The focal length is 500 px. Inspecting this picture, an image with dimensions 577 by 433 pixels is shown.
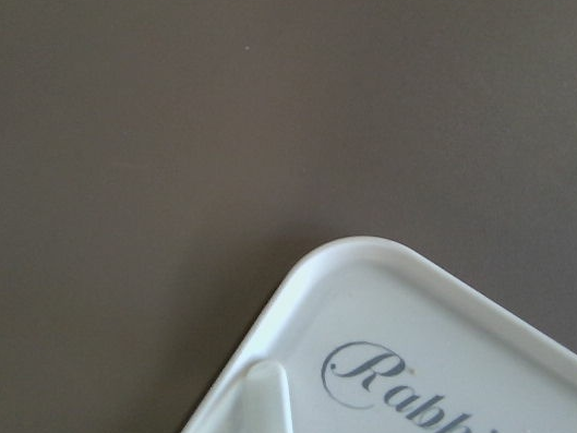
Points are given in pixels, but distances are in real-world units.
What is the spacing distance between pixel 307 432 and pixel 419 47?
0.163 metres

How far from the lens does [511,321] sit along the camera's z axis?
0.182 m

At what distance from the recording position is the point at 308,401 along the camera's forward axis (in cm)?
19.3

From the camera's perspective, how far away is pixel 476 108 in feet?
0.682

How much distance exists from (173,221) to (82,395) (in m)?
0.079

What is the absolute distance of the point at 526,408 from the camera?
0.185m

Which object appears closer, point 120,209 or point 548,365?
point 548,365

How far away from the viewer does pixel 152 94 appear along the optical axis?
22.3cm

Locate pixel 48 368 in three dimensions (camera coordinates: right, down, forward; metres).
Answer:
(-0.098, 0.062, 0.207)

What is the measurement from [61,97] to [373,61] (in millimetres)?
139

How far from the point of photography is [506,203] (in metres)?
0.200

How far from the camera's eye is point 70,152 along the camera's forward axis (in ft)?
0.731

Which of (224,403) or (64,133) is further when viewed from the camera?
(64,133)

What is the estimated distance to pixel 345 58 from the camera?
0.713 ft

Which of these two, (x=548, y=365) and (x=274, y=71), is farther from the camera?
(x=274, y=71)

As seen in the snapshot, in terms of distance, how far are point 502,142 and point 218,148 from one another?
0.386 feet

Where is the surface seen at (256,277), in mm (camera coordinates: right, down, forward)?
(-13, 25, 205)

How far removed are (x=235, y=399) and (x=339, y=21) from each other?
6.42 inches

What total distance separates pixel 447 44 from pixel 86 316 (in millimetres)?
190

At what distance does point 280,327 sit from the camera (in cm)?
19.5

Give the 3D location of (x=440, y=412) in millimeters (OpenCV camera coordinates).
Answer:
(57, 73, 187)
